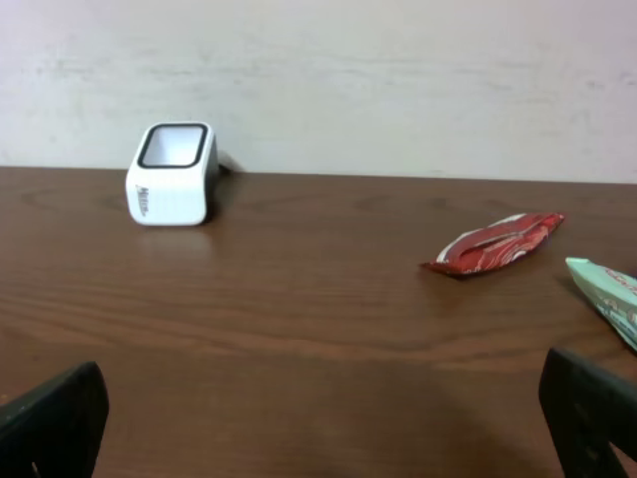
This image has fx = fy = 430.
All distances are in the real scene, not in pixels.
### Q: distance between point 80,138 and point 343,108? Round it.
They're about 38 centimetres apart.

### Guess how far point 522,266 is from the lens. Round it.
Close to 42 centimetres.

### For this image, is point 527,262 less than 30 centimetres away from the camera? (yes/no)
no

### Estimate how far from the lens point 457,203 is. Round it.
54 centimetres from the camera.

